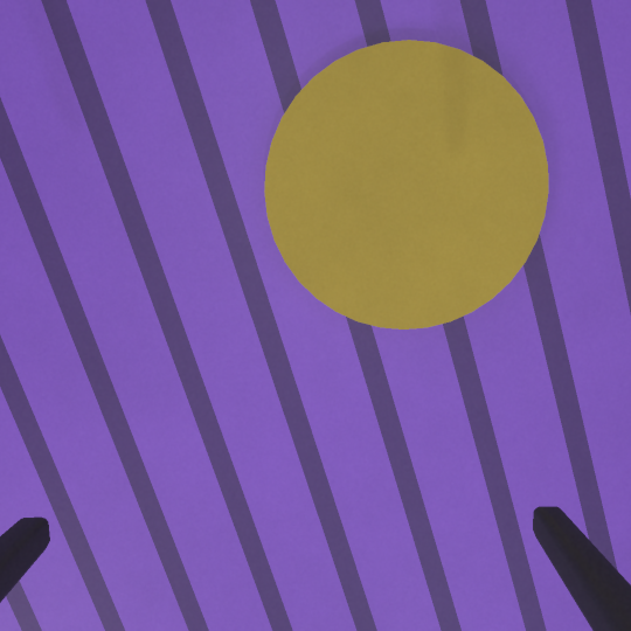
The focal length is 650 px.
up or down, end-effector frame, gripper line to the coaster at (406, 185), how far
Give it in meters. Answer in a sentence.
In the eye-in-hand camera, the up/down gap between the gripper's aim and the coaster is 0.074 meters up.
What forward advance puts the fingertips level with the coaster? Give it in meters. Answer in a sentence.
The along-axis distance from the fingertips to the coaster works out to 0.076 meters.
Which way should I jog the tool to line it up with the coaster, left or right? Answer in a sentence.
Relative to the gripper, the coaster is on the right.
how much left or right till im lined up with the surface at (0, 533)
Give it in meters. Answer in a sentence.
Measured left/right from the fingertips, the surface at (0, 533) sits 0.112 meters to the left.
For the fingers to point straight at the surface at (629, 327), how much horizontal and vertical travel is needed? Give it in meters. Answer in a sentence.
To point right at the surface at (629, 327), I need to shift 0.106 meters to the right and 0.028 meters up.
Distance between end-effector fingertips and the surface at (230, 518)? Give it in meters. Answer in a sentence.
The Euclidean distance from the gripper fingertips to the surface at (230, 518) is 0.102 meters.
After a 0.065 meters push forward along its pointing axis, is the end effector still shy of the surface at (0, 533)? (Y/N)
Y
